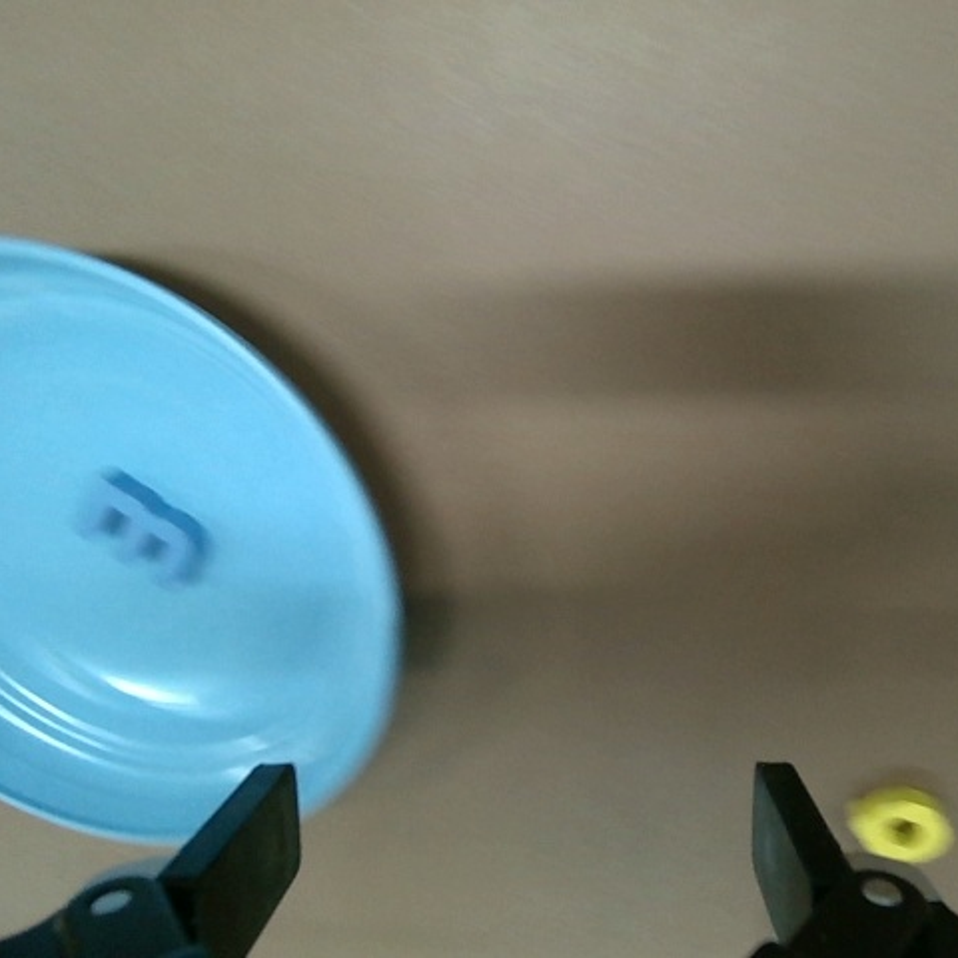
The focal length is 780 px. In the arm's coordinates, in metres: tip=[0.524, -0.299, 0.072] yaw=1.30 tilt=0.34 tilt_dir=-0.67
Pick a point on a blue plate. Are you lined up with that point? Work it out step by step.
Blue plate: at (164, 589)
Spot straight below the gripper: (576, 592)
Error right in the picture ≈ -0.134 m
Error up in the picture ≈ -0.003 m
Picture right, in the arm's axes = (cos(yaw), sin(yaw)) = (cos(1.30), sin(1.30)) = (0.267, 0.964)
Picture up, in the arm's axes = (-sin(yaw), cos(yaw)) = (-0.964, 0.267)
Move = error right × picture right + error up × picture up = -0.134 × (0.267, 0.964) + (-0.003) × (-0.964, 0.267) = (-0.033, -0.130) m
Target = tip + move = (0.524, -0.299) + (-0.033, -0.130) = (0.491, -0.429) m
Length of the move = √((-0.033)² + (-0.130)²) = 0.134 m
Lined up (within 0.02 m)? 0.134 ≥ 0.02, so no
